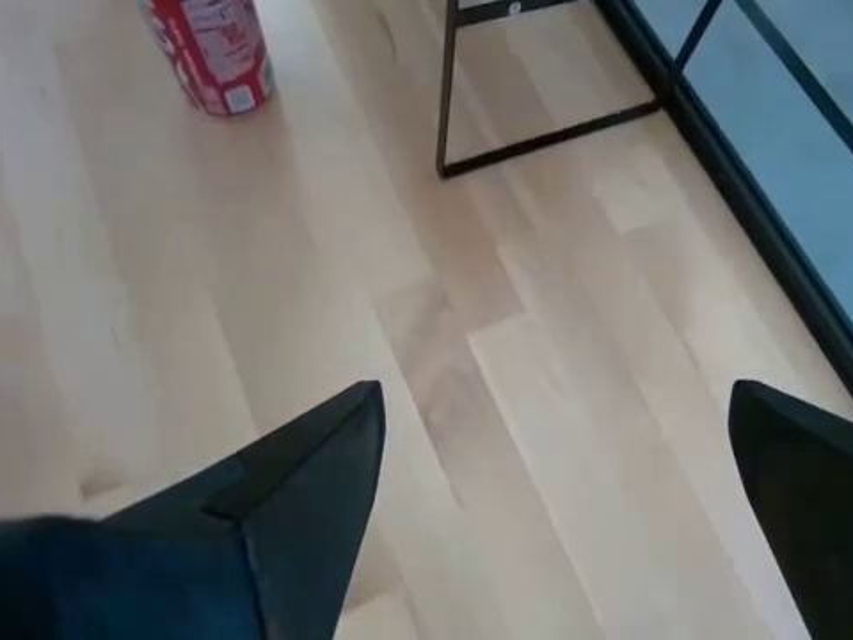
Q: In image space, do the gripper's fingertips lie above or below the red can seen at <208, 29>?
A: Below
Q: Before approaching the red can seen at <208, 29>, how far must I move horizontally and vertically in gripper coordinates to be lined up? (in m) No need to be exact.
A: Left: 0.19 m / up: 0.10 m
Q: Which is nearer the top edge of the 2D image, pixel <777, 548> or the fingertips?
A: The fingertips
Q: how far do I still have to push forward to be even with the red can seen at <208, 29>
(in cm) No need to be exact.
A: 29 cm
